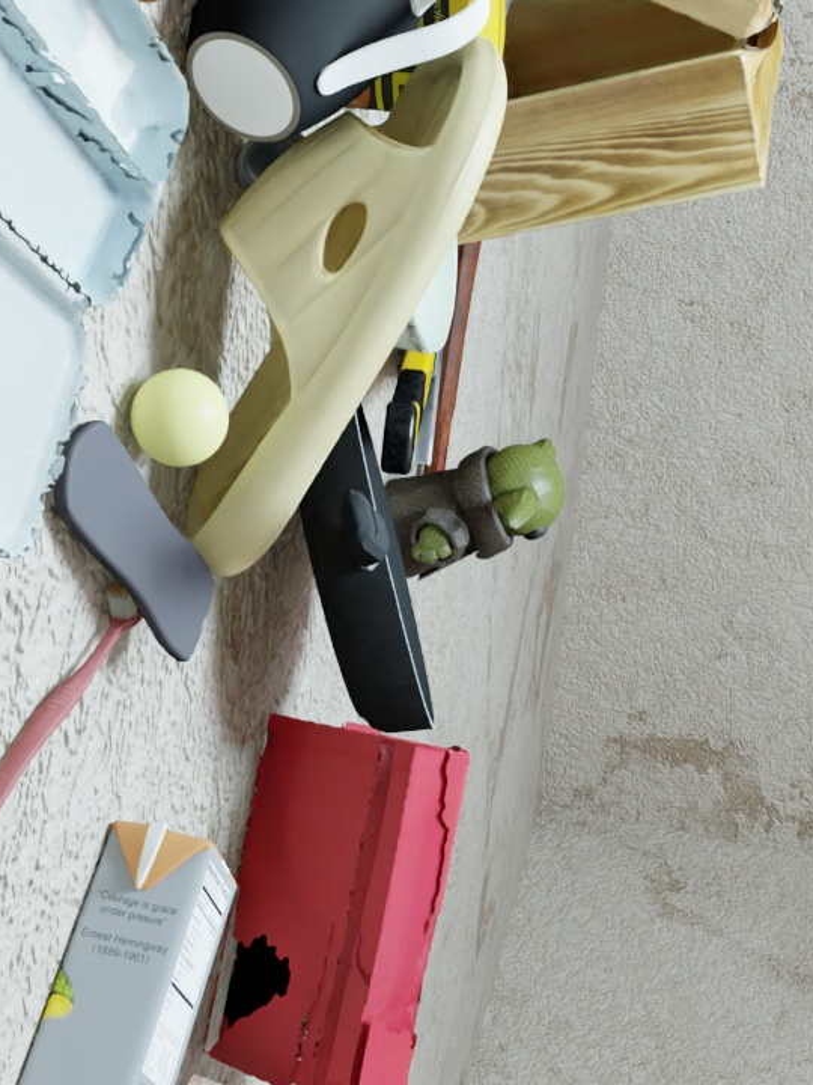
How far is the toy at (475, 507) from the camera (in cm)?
105.0
